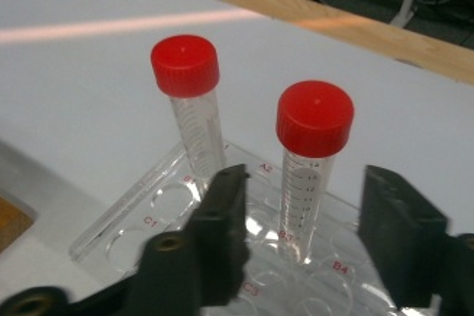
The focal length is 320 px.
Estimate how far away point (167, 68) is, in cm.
9.5
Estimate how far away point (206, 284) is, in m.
0.08
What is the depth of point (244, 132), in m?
0.25
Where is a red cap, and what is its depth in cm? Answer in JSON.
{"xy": [183, 55], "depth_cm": 9.7}
